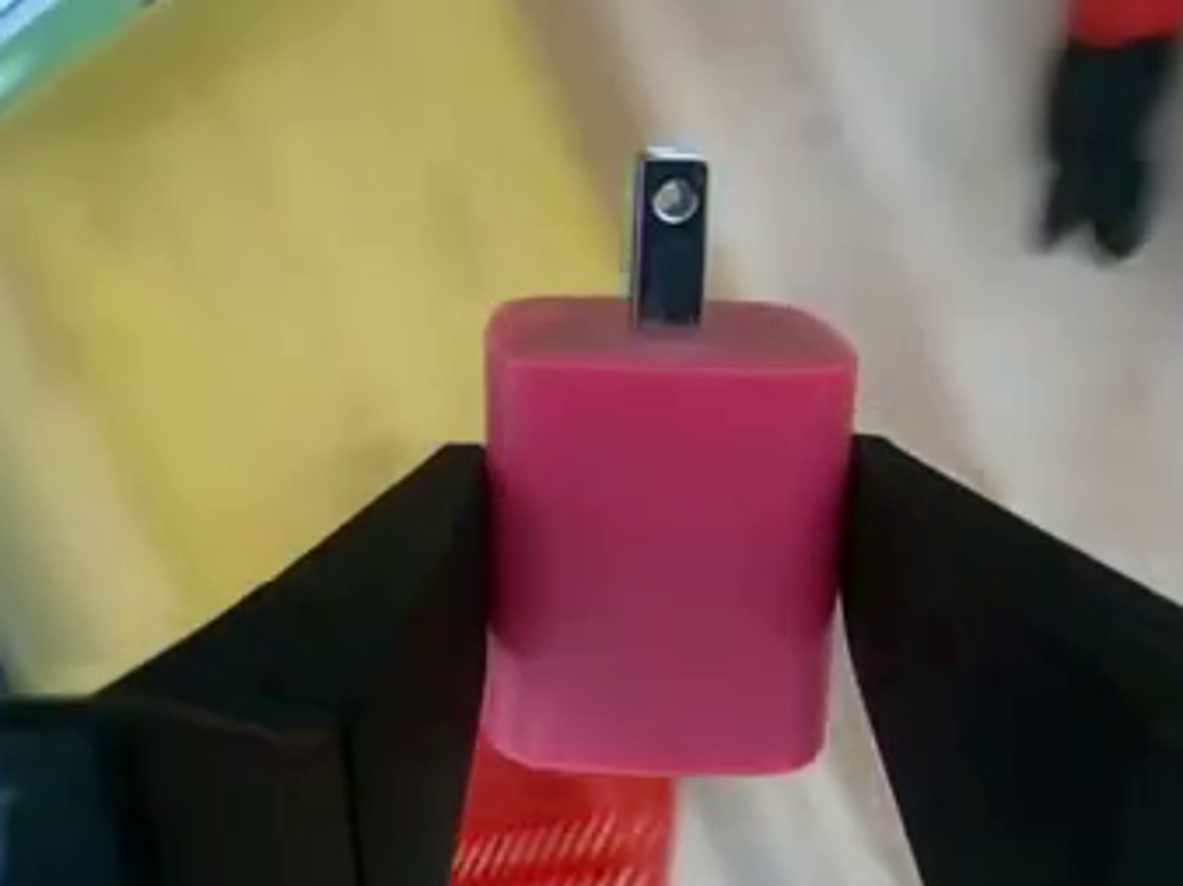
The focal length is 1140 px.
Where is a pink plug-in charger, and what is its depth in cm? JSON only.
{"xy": [670, 397], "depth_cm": 9.8}
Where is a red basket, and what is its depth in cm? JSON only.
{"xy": [568, 835], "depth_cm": 36.3}
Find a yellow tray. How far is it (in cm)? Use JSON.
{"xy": [162, 302], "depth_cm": 41.0}
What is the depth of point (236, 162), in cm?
38.0
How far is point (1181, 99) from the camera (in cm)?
26.7
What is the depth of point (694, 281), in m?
0.109
